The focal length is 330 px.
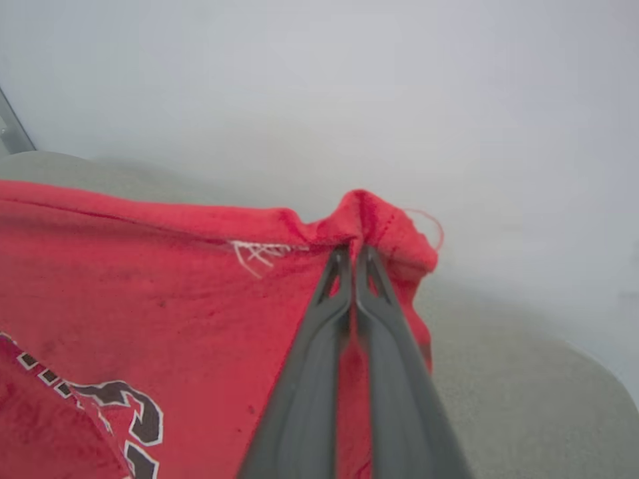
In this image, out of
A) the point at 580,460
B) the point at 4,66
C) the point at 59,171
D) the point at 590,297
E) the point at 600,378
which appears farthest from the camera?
the point at 4,66

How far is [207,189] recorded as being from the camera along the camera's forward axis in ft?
2.343

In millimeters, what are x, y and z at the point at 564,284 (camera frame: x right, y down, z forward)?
(400, 74, 494)

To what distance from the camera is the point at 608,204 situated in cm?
39.2

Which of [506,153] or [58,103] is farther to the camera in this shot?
[58,103]

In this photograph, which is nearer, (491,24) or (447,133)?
(491,24)

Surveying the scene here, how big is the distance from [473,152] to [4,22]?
932 millimetres

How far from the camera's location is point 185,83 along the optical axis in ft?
1.861

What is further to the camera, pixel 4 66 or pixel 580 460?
pixel 4 66

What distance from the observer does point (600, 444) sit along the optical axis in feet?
1.051

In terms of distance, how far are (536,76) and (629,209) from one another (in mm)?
222

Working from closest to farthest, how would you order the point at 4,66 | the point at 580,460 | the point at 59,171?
1. the point at 580,460
2. the point at 59,171
3. the point at 4,66

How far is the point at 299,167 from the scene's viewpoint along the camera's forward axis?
575mm

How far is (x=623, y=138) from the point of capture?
341 mm

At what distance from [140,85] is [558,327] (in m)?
0.885

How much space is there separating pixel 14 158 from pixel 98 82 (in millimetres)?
221

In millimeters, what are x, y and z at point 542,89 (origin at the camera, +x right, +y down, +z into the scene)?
(260, -176, 350)

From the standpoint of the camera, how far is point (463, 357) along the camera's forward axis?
38.4 centimetres

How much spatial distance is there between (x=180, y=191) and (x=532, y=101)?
0.689 meters

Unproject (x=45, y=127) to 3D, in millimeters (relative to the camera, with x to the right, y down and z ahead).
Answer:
(-671, -275, 830)

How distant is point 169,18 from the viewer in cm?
50.2

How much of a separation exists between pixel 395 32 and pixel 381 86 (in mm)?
67

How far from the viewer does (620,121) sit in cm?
33.4
